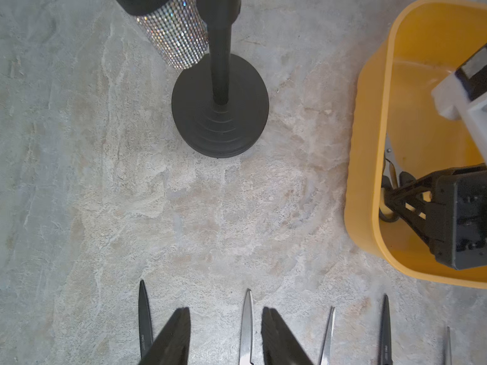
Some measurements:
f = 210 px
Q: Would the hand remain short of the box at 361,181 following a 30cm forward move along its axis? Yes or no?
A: No
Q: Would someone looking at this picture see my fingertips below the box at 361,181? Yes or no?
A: Yes
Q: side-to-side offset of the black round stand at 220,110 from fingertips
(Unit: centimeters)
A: 1.1cm to the left
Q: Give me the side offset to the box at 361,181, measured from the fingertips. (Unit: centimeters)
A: 12.9cm to the right
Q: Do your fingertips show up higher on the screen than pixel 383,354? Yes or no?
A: Yes
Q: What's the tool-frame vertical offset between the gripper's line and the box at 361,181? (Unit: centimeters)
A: 0.4cm up
